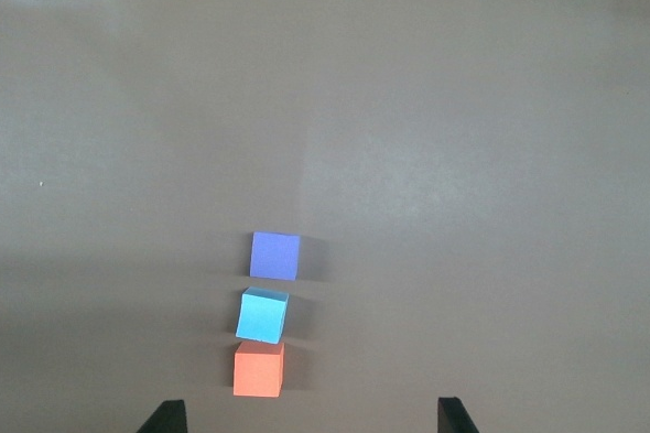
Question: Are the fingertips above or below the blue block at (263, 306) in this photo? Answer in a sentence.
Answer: In the photo, the fingertips are below the blue block at (263, 306).

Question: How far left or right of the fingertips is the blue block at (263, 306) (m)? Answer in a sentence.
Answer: Lining my fingers up with the blue block at (263, 306) takes a sideways move of 0.090 m left.

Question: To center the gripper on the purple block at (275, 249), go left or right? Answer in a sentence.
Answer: To reach the purple block at (275, 249), the hand has to go left.

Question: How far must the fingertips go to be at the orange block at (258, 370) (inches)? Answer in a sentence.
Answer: From the fingertips, the distance to the orange block at (258, 370) comes to 17.6 in.

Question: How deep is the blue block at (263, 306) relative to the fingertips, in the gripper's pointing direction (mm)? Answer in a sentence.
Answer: The gripper's remaining advance to be level with the blue block at (263, 306) is 411 mm.

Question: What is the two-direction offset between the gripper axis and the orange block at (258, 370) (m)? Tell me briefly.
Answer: It's 0.099 m left and 0.153 m down.

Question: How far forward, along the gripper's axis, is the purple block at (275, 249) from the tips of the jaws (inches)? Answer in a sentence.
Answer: Counting only the direction the gripper points, the purple block at (275, 249) is ahead of the jaw tips by 16.2 in.

